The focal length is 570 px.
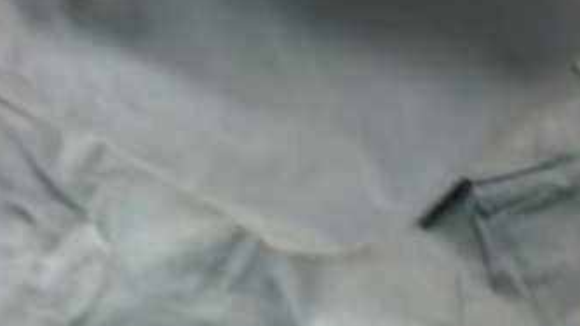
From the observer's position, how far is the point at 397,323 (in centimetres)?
26.0

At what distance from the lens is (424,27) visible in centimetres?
21.6

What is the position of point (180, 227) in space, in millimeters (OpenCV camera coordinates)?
(-48, 29, 256)

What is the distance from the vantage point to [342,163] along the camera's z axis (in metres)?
0.229

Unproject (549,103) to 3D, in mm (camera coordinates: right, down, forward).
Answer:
(105, -24, 221)

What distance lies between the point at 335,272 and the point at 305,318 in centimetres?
2.7

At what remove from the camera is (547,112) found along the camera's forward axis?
225 millimetres

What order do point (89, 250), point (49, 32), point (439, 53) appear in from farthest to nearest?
point (89, 250)
point (49, 32)
point (439, 53)

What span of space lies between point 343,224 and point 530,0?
0.113 m

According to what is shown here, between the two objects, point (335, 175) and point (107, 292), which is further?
point (107, 292)

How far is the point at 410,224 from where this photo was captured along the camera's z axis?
0.793 feet

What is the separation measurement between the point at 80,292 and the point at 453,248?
171mm

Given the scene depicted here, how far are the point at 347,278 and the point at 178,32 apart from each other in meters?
0.128

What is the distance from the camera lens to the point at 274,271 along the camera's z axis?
0.846 ft

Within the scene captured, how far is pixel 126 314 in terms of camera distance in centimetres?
26.7

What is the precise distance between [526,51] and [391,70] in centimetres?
5.2

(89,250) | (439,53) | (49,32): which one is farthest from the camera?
(89,250)

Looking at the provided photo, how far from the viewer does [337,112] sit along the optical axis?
226 millimetres

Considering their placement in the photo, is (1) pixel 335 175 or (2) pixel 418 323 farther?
(2) pixel 418 323

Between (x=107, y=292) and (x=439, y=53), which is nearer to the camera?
(x=439, y=53)

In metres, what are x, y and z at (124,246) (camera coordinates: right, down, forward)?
(-0.074, 0.038, 0.259)

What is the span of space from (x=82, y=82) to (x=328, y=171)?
108 millimetres

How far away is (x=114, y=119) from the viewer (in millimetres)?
244
